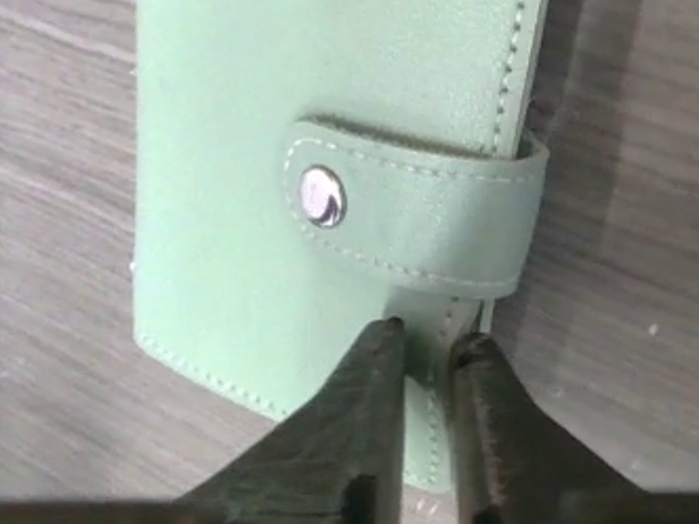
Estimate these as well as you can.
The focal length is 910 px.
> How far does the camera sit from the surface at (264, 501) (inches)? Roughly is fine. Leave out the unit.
3
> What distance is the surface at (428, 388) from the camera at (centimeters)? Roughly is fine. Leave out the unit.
15
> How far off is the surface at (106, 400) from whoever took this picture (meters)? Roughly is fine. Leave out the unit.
0.22
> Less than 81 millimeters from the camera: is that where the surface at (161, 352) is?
no
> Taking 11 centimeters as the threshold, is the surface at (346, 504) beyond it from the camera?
no
